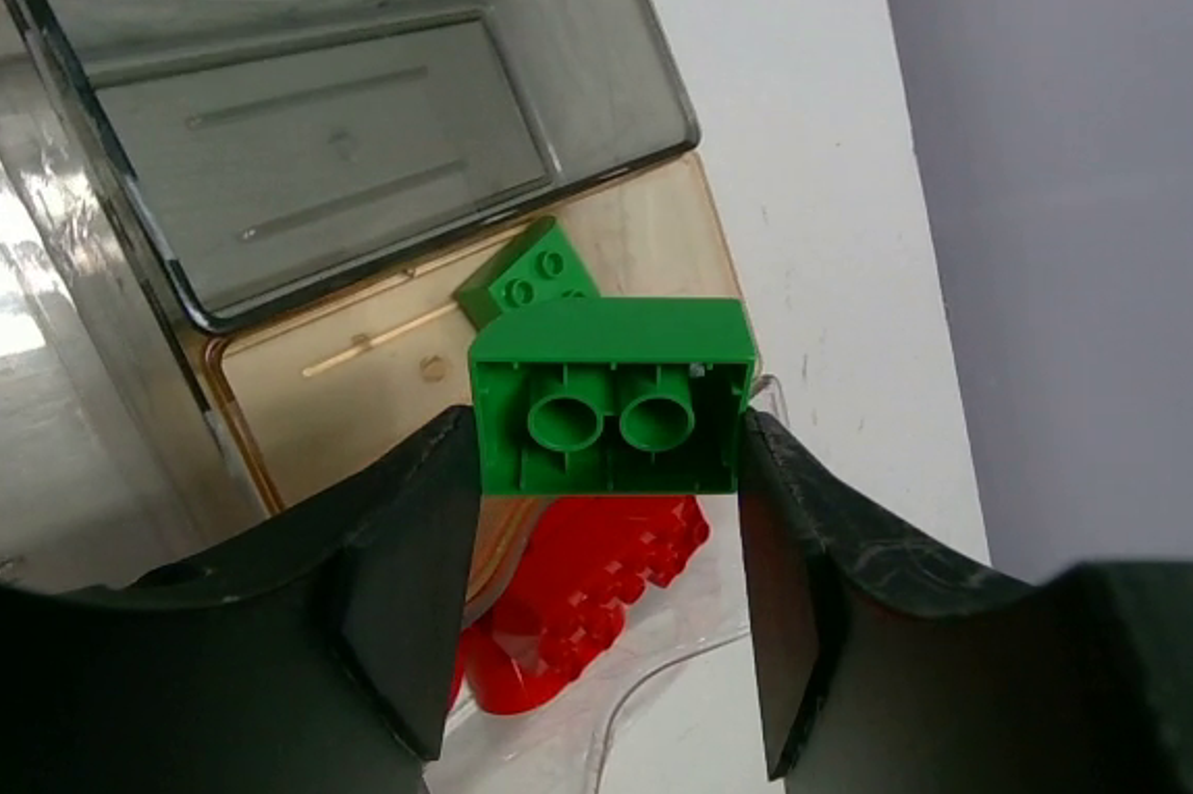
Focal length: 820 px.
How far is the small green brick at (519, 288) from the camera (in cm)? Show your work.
Real size ≈ 4.1 cm
Edges: (471, 319), (575, 253)
Size in pixels = sqrt((575 - 471)^2 + (319 - 253)^2) = 123 px
Distance from the camera = focal length * real size / size in pixels = 820 * 4.1 / 123 = 27.3 cm
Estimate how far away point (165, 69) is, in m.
0.211
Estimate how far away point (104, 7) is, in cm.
17.7
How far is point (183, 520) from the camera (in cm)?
20.9
